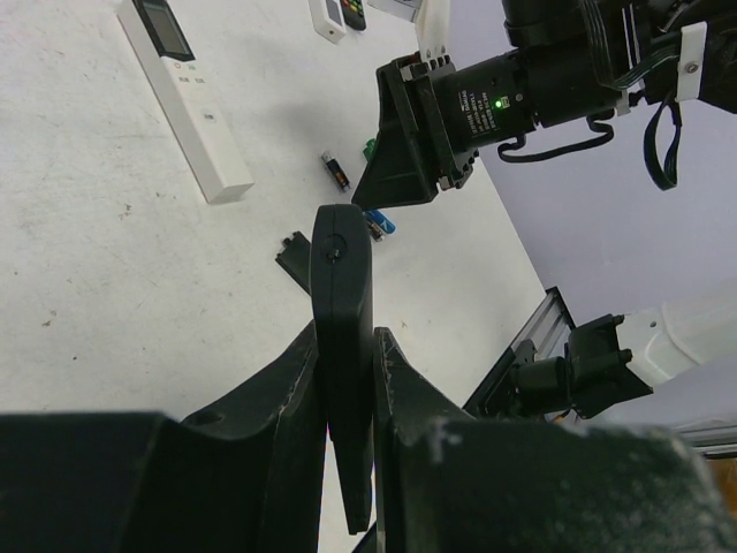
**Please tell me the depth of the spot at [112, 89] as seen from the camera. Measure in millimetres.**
Maybe 295 mm.

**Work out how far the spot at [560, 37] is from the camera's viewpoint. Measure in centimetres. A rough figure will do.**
Approximately 27 cm.

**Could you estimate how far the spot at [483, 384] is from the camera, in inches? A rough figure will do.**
Around 20 in.

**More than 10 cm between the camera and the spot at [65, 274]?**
Yep

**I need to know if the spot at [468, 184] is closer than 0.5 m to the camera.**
Nope

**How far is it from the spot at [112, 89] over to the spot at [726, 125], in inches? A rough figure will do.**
Straight line: 29 in.

